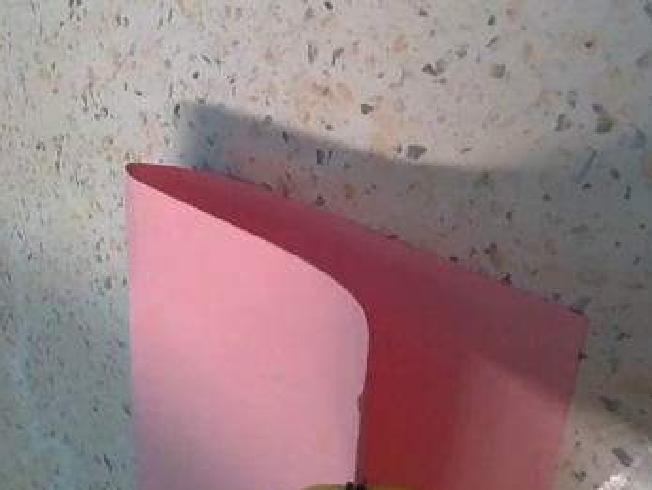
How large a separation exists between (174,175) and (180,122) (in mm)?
14

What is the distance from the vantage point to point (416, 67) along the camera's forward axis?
11.1 centimetres

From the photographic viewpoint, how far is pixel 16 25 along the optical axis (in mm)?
206

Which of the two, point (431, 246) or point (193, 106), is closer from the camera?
point (431, 246)

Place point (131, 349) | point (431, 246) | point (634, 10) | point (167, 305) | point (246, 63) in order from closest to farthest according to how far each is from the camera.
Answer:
point (634, 10)
point (431, 246)
point (246, 63)
point (167, 305)
point (131, 349)

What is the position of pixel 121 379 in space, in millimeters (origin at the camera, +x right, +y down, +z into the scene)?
(-55, 36, 201)

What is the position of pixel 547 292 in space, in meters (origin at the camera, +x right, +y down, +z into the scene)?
(0.031, 0.007, 0.102)

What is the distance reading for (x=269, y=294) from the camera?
0.440 ft

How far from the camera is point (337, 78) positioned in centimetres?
12.3

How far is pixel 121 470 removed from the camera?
0.696ft

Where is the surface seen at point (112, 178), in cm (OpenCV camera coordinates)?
(-5.2, -1.6, 18.3)

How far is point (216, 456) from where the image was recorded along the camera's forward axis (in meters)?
0.163

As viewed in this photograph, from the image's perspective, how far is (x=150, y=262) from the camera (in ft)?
0.518

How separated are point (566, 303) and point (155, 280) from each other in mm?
91

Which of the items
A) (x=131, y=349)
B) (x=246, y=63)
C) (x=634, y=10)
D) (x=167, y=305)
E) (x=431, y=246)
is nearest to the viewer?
(x=634, y=10)

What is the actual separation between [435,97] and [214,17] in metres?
0.055

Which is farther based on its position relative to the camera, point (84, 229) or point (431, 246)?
point (84, 229)

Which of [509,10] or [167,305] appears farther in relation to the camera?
[167,305]

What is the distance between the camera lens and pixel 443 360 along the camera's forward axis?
0.112 meters

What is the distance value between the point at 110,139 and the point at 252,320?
0.069 meters

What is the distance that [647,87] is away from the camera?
0.087 meters

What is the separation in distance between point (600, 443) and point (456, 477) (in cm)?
2.4

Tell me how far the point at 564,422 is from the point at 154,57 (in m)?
0.112
